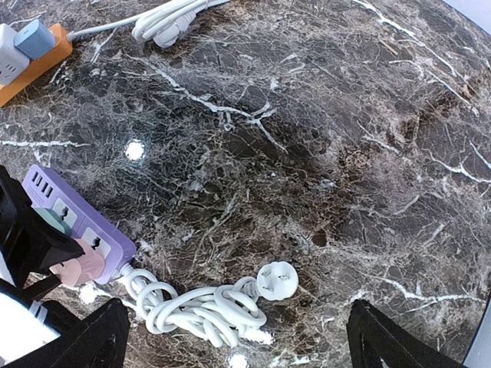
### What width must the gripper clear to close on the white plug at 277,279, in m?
0.034 m

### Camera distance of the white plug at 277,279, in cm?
20.4 cm

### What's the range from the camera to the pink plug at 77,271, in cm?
18.0 cm

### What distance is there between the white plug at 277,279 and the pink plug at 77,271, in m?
0.165 m

